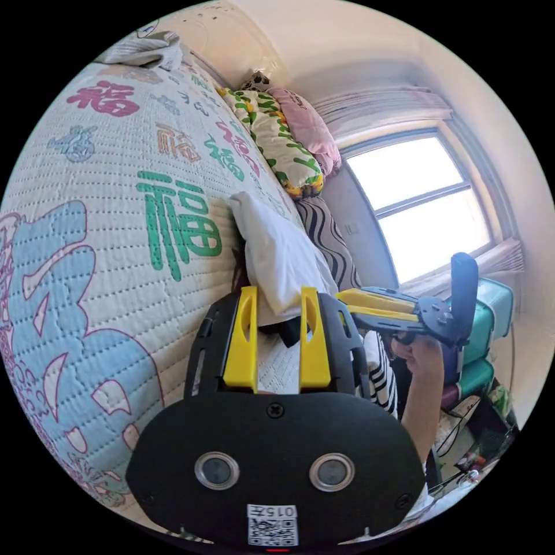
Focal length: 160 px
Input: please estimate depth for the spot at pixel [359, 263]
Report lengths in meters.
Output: 1.22
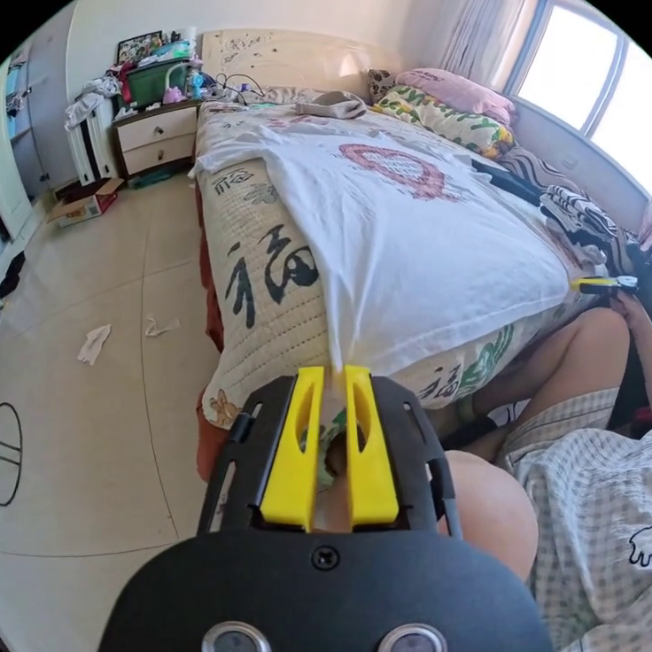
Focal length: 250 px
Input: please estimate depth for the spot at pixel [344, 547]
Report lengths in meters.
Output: 0.04
